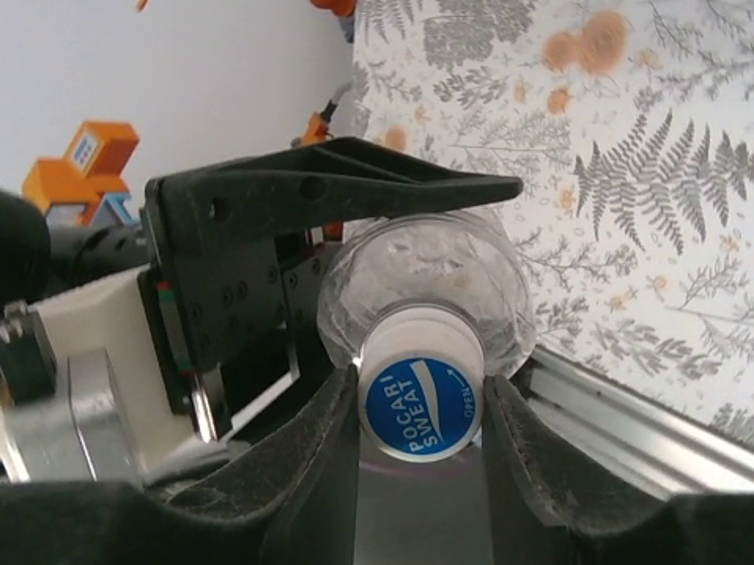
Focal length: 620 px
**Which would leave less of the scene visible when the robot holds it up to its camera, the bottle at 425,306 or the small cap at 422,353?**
the bottle

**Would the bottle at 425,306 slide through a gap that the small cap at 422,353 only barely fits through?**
no

